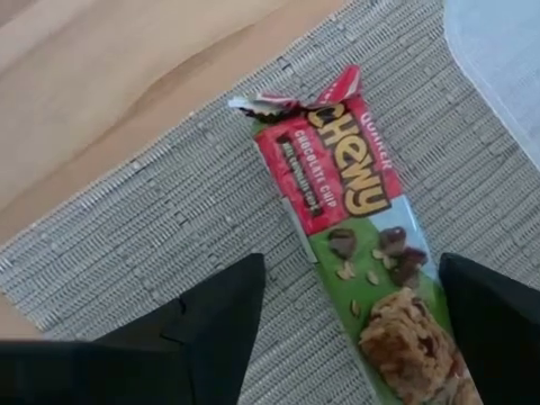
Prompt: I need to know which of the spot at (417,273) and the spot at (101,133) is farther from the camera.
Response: The spot at (101,133).

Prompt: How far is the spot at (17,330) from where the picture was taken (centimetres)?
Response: 11.2 centimetres.

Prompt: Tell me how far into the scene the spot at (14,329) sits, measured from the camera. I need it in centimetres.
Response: 11.2 centimetres.

